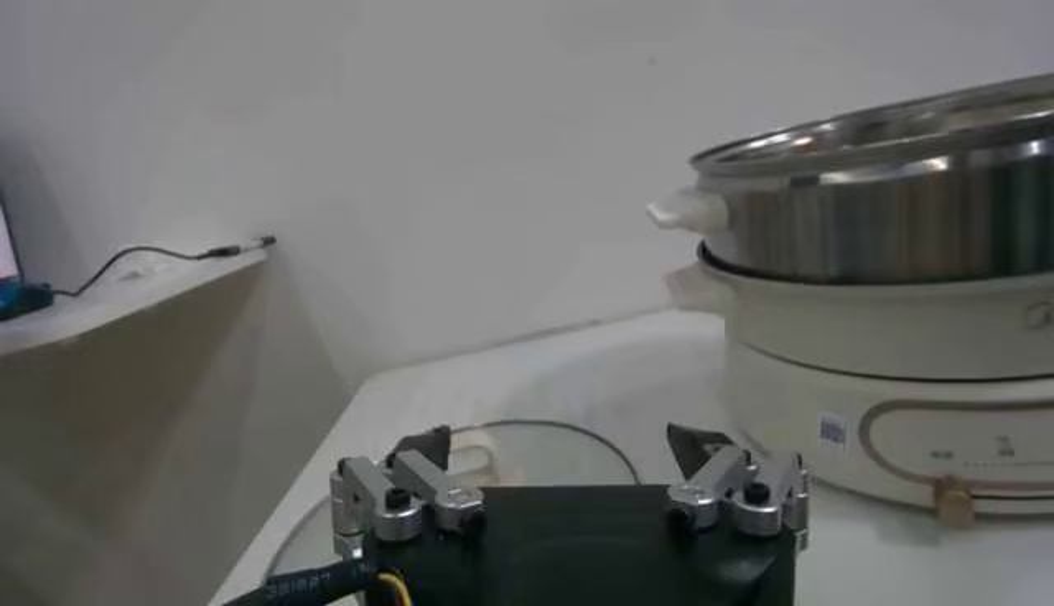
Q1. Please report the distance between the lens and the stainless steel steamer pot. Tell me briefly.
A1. About 24.8 centimeters from the camera.

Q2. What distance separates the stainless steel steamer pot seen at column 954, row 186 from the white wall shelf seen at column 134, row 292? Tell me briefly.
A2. I'd say 69.6 centimeters.

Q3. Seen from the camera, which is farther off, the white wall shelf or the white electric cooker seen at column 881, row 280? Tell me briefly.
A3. The farther one is the white wall shelf.

